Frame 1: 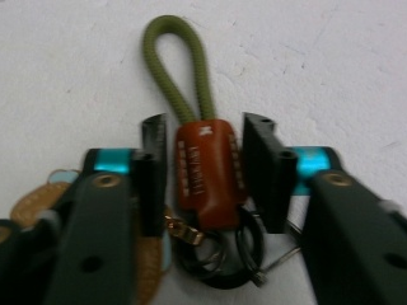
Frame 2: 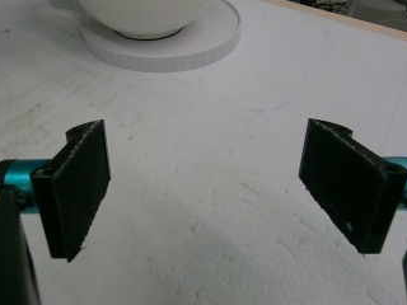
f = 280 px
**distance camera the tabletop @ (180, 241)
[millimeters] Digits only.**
145

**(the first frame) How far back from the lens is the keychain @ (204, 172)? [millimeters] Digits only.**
94

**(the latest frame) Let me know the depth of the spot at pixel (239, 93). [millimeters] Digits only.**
232

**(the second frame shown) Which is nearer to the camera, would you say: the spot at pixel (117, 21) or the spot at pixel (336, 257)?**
spot at pixel (336, 257)

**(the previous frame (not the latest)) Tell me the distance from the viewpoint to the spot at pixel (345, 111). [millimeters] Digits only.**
126

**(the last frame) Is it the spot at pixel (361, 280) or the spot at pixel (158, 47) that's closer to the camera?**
spot at pixel (361, 280)

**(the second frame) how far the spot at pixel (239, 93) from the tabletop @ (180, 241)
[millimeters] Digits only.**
137

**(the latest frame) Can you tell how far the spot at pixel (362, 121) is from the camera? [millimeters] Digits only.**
220

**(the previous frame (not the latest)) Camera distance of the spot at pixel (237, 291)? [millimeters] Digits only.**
93

